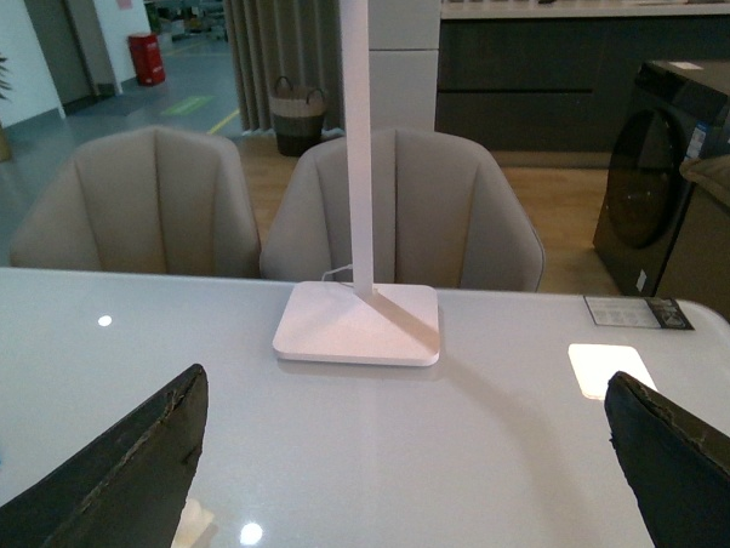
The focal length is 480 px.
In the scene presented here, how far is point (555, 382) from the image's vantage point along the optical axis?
0.607 meters

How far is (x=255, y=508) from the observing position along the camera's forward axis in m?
0.463

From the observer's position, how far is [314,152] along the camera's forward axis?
0.909 m

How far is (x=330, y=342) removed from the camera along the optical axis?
2.119 ft

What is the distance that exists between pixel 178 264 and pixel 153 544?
981 mm

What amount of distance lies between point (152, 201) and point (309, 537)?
0.754 m

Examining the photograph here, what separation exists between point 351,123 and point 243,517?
0.442m

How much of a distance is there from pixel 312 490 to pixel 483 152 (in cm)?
66.9

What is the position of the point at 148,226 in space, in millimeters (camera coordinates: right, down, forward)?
(-438, -97, 976)

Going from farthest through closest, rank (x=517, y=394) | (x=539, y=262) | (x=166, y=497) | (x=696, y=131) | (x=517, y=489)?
(x=696, y=131)
(x=539, y=262)
(x=517, y=394)
(x=517, y=489)
(x=166, y=497)

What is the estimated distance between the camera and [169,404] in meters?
0.083

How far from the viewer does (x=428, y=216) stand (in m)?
0.924

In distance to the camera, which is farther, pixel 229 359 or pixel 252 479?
pixel 229 359

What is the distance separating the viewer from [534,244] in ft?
2.739

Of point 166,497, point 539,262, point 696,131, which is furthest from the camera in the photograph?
point 696,131

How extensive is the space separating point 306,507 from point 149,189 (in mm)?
736

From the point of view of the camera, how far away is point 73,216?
0.933 m

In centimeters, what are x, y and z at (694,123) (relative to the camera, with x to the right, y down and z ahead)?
(106.3, -48.8, 154.3)

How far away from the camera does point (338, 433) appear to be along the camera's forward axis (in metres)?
0.546

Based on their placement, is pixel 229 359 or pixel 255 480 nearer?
pixel 255 480

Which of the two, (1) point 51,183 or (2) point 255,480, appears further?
(1) point 51,183

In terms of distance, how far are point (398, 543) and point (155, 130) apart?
0.872 m

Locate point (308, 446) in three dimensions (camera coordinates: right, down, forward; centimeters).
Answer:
(-6.2, 19.0, 53.0)
